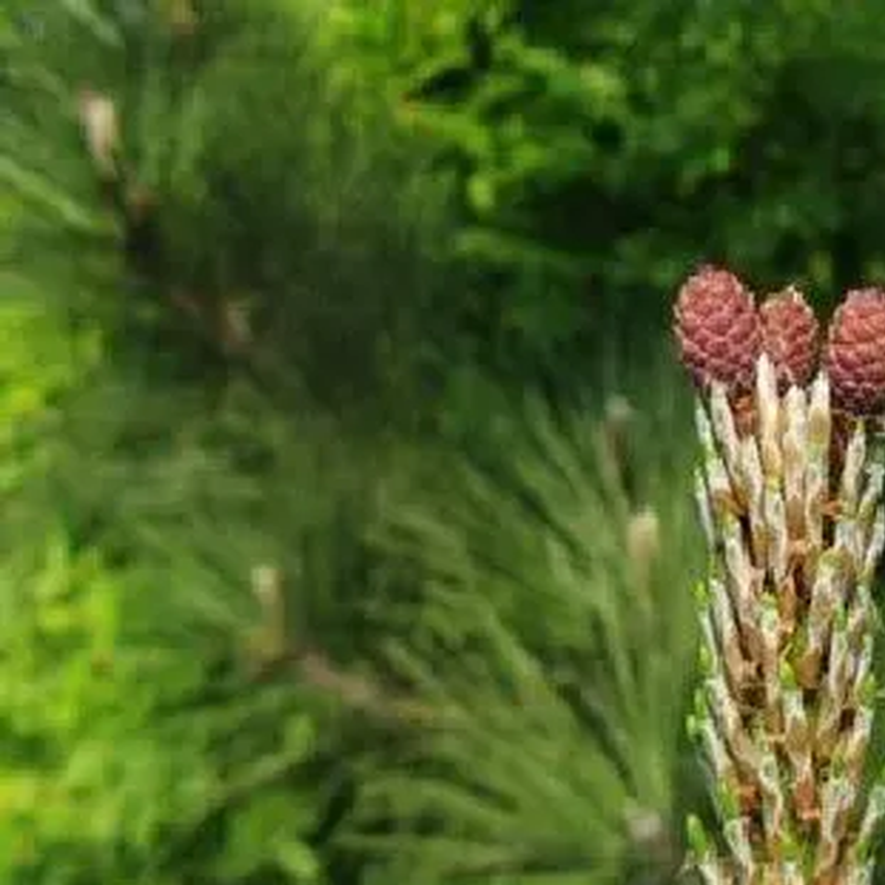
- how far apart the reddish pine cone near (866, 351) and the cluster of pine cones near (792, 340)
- 9mm
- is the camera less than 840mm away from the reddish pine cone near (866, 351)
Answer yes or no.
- Yes
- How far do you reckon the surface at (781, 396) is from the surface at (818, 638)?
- 27mm
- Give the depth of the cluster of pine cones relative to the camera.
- 385mm
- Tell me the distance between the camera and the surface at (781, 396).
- 387mm
